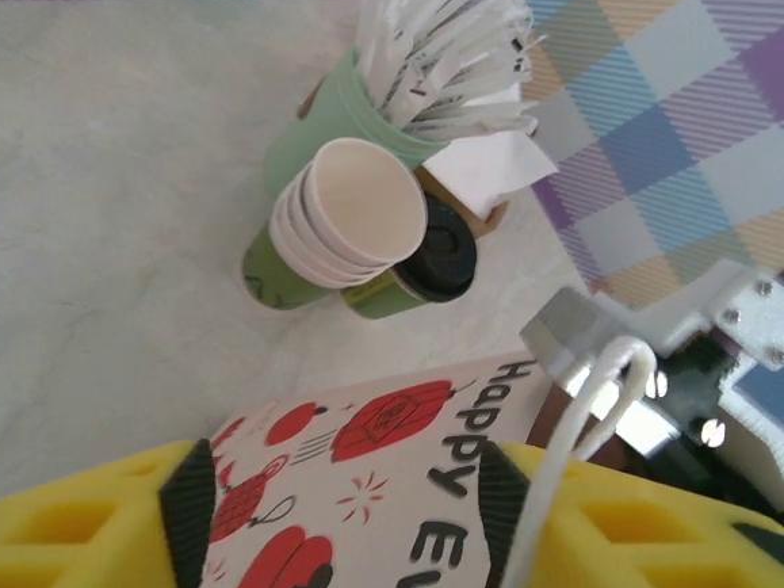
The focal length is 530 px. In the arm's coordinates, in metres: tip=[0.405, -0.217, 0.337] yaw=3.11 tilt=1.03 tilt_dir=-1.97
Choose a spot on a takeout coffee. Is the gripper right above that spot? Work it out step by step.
Takeout coffee: at (431, 256)
Where the gripper would land: (90, 523)
Error right in the picture ~ 0.185 m
Error up in the picture ~ 0.180 m
Picture right, in the arm's axes = (cos(yaw), sin(yaw)) = (cos(3.11), sin(3.11)) = (-1.000, 0.032)
Picture up, in the arm's axes = (-sin(yaw), cos(yaw)) = (-0.032, -1.000)
Move = error right * picture right + error up * picture up = 0.185 * (-1.000, 0.032) + 0.180 * (-0.032, -1.000) = (-0.191, -0.174) m
Goal = tip + move = (0.405, -0.217) + (-0.191, -0.174) = (0.214, -0.391) m
Distance to move = sqrt((-0.191)**2 + (-0.174)**2) = 0.258 m
Lined up (within 0.02 m)? 0.258 >= 0.02, so no
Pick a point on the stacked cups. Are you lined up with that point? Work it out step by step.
Stacked cups: at (354, 206)
Where the gripper would land: (90, 523)
Error right in the picture ~ 0.118 m
Error up in the picture ~ 0.202 m
Picture right, in the arm's axes = (cos(yaw), sin(yaw)) = (cos(3.11), sin(3.11)) = (-1.000, 0.032)
Picture up, in the arm's axes = (-sin(yaw), cos(yaw)) = (-0.032, -1.000)
Move = error right * picture right + error up * picture up = 0.118 * (-1.000, 0.032) + 0.202 * (-0.032, -1.000) = (-0.124, -0.198) m
Goal = tip + move = (0.405, -0.217) + (-0.124, -0.198) = (0.281, -0.415) m
Distance to move = sqrt((-0.124)**2 + (-0.198)**2) = 0.234 m
Lined up (within 0.02 m)? 0.234 >= 0.02, so no
